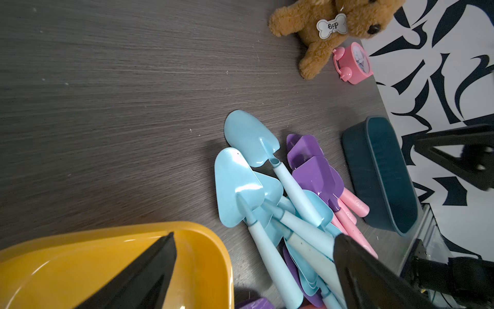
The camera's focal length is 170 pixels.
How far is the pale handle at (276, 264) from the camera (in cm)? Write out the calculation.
Actual span ≈ 2.2 cm
Edge pixels: (267, 270), (283, 261)
Span in the image = √((283 − 267)² + (270 − 261)²) = 18 px
Distance from the camera = focal length × actual span ÷ span in the image = 170 × 2.2 ÷ 18 = 20.8 cm
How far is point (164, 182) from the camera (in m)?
0.19
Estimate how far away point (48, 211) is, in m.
0.14
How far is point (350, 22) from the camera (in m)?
0.28
